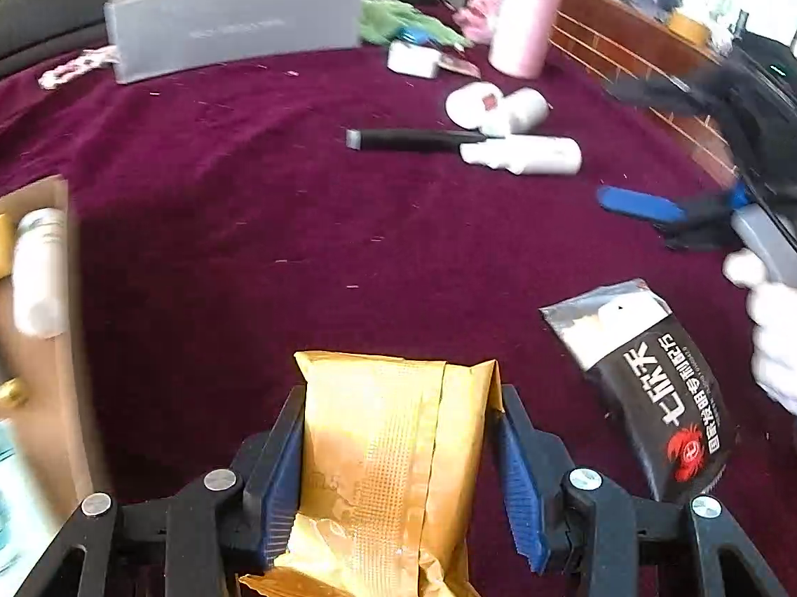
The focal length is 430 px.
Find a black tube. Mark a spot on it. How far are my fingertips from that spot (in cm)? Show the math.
Where the fingertips would meet: at (398, 400), depth: about 13.1 cm
Black tube: at (411, 139), depth: about 31.4 cm
Forward = object depth - fingertip depth = 31.4 - 13.1 = 18.3 cm
Right of the fingertips: about 1.0 cm
Down from the fingertips: about -14.8 cm
Distance = sqrt(forward^2 + right^2 + down^2) = sqrt(18.3^2 + 1.0^2 + (-14.8)^2) = 23.6 cm
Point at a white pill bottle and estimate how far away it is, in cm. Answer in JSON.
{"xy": [520, 110], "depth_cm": 34.0}
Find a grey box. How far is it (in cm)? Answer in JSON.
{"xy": [236, 19], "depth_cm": 36.5}
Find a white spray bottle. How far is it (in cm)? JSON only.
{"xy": [527, 157], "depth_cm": 30.6}
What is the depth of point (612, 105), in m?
0.45
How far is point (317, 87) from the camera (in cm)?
37.8
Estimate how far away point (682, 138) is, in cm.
81.6
